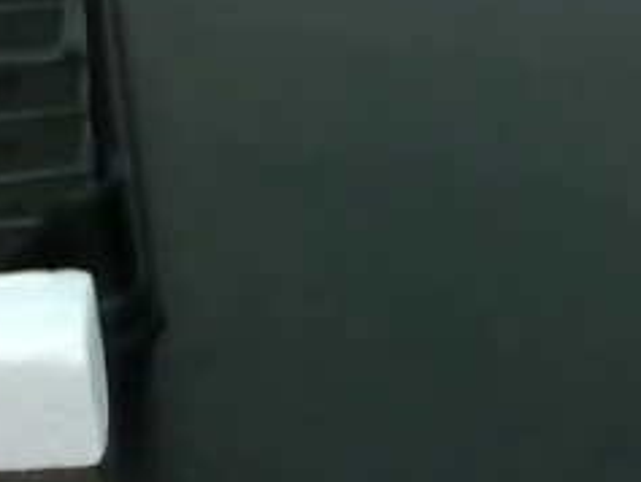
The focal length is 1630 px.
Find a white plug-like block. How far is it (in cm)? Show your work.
Position in the image: (12, 358)
Opposite edges: (7, 275), (18, 470)
Size in pixels = sqrt((18 - 7)^2 + (470 - 275)^2) = 195 px
Actual size ≈ 4.5 cm
Distance = focal length * actual size / size in pixels = 1630 * 4.5 / 195 = 37.6 cm
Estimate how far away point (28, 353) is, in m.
0.365
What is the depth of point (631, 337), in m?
0.415
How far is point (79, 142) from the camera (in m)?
0.473
